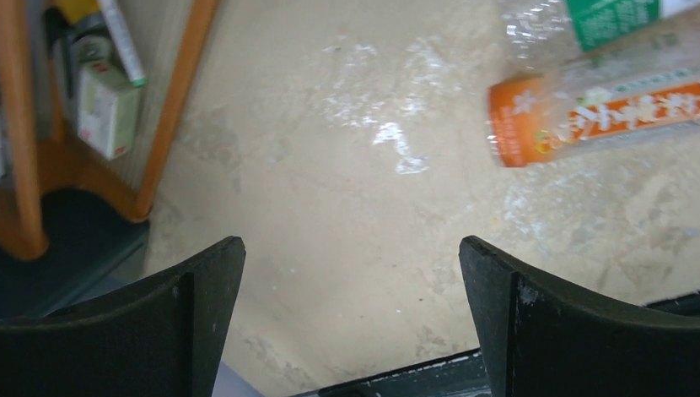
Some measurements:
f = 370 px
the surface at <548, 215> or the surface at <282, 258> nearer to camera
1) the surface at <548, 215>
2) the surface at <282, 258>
1
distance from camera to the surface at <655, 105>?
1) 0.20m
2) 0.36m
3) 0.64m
1
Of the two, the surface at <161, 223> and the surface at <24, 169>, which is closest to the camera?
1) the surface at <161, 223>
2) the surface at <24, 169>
2
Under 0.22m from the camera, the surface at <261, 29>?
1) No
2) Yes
1
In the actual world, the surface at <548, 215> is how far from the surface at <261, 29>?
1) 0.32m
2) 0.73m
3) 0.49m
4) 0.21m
1
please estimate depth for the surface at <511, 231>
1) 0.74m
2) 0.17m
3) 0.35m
3
